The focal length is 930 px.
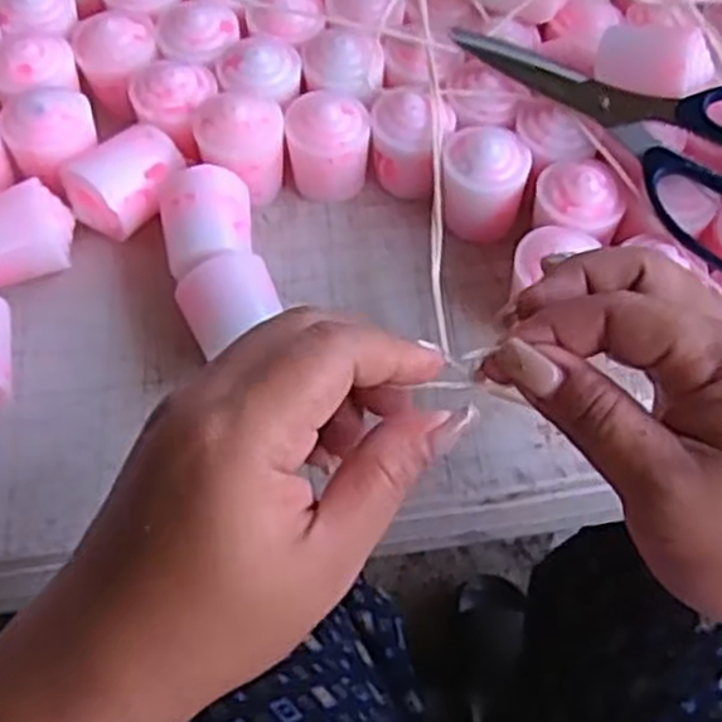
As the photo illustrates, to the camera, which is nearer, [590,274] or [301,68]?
[590,274]

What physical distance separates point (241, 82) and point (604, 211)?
0.568 feet

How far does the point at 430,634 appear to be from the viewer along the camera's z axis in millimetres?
1056

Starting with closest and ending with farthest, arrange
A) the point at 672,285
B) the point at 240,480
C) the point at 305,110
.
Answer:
the point at 240,480, the point at 672,285, the point at 305,110

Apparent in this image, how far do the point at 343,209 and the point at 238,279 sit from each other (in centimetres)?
8.1

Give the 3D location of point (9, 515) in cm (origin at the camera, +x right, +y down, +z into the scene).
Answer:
(-13.1, 5.7, 36.4)

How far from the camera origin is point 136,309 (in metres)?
0.410

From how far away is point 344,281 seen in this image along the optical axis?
0.417 meters

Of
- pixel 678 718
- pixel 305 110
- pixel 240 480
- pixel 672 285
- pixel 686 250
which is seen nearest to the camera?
pixel 240 480

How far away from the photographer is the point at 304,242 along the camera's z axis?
16.89 inches

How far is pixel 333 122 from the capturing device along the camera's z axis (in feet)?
1.338

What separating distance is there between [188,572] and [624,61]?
28.7 centimetres

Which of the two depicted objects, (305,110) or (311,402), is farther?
(305,110)

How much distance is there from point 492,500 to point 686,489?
144 millimetres

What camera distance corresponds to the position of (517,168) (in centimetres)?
39.9

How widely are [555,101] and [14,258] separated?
0.785 ft

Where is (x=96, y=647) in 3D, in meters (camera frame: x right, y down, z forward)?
(-0.065, 0.070, 0.241)

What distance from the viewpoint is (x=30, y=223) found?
1.287ft

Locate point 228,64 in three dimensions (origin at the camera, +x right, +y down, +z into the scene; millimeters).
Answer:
(-60, -135, 424)

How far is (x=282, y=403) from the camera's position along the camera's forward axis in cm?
23.9

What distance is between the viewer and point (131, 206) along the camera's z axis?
1.329ft

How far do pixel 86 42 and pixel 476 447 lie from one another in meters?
0.262

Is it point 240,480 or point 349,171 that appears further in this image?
point 349,171
